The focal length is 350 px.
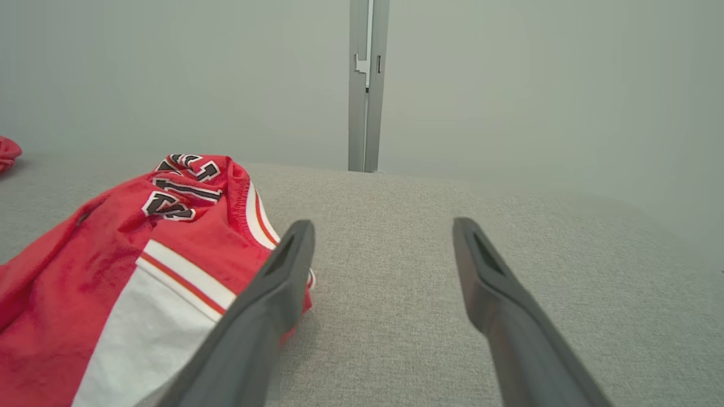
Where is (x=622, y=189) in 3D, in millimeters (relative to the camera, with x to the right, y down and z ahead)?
(590, -33, 763)

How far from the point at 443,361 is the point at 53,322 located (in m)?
0.245

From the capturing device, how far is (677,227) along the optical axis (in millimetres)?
798

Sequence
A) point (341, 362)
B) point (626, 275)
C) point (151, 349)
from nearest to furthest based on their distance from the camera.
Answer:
1. point (151, 349)
2. point (341, 362)
3. point (626, 275)

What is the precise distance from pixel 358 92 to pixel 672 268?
0.579 m

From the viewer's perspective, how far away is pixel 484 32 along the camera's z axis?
25.20 inches

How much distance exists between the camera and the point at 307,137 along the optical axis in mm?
777

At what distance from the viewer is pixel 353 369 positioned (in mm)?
232

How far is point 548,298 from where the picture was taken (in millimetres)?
294

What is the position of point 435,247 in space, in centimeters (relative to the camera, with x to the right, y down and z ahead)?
(7.2, 4.4, 34.3)

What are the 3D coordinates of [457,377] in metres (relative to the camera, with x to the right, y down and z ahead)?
(0.064, 0.117, 0.230)

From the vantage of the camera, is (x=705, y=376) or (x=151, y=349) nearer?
(x=151, y=349)

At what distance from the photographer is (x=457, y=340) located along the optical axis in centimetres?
25.4

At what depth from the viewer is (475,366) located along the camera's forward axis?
23.8 cm

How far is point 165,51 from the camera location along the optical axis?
0.709 m

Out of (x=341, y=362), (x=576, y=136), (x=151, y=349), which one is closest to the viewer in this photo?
(x=151, y=349)

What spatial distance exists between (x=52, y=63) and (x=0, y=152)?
435 mm

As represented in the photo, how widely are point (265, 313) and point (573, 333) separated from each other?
0.897ft

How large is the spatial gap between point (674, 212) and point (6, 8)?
1533mm

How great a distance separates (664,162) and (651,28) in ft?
0.956

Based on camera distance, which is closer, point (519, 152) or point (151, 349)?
point (151, 349)

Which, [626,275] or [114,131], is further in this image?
[114,131]

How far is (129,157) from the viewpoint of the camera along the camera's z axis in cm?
48.8
